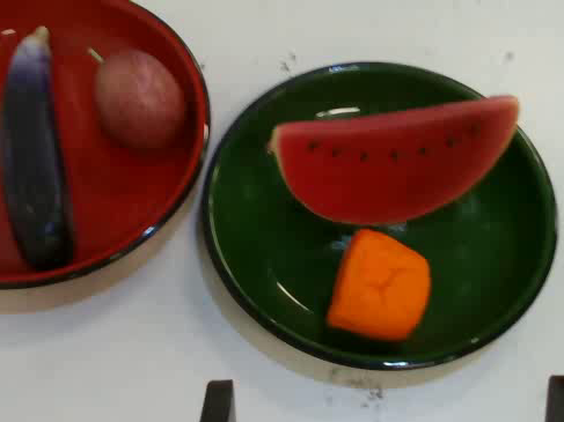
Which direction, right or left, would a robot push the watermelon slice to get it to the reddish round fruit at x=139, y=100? left
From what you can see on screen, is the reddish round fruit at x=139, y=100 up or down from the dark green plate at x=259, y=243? up
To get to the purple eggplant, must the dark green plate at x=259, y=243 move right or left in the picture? left
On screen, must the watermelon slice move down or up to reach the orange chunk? down
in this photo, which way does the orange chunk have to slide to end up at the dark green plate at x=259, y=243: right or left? left
